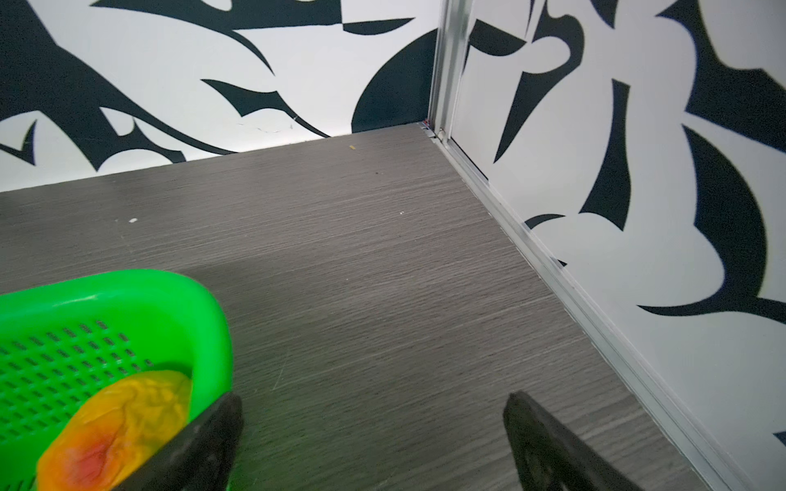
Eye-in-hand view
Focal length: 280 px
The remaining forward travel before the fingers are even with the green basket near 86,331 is 5.0 cm.
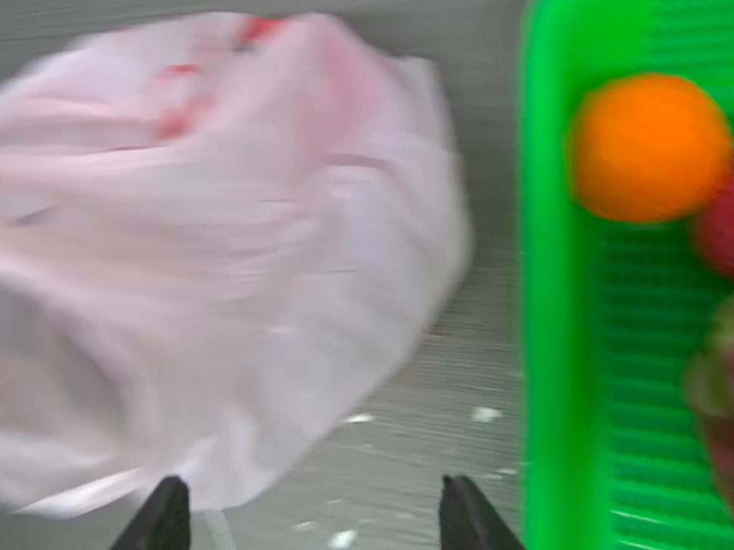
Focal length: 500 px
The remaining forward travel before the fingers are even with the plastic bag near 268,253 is 12.8 cm.
